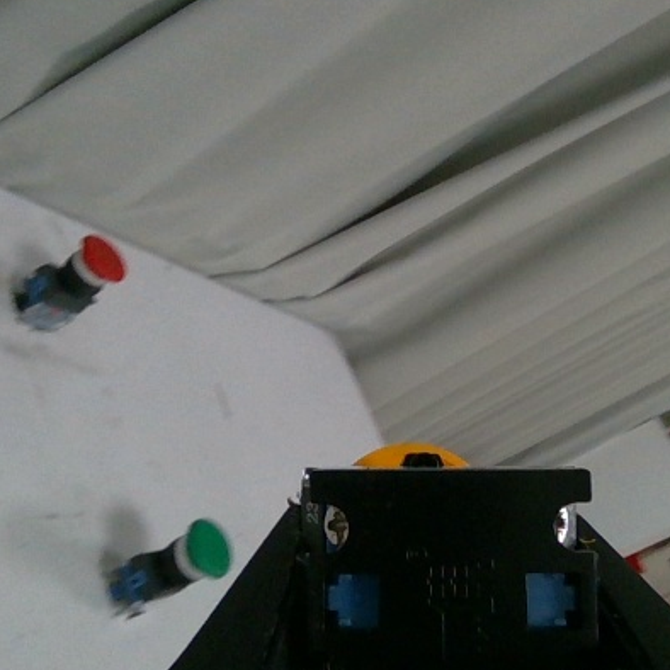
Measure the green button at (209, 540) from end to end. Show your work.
Actual size ≈ 3.2 cm
Endpoints: (209, 521), (209, 575)
Size in pixels = 575 - 521 = 54 px
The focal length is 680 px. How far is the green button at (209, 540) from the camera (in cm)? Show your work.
Distance = focal length * actual size / size in pixels = 680 * 3.2 / 54 = 40.3 cm
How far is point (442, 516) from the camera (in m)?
0.077
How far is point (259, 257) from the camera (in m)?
0.743
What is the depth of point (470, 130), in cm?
64.6
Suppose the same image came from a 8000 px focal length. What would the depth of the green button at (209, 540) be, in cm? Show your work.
Distance = focal length * actual size / size in pixels = 8000 * 3.2 / 54 = 474.1 cm
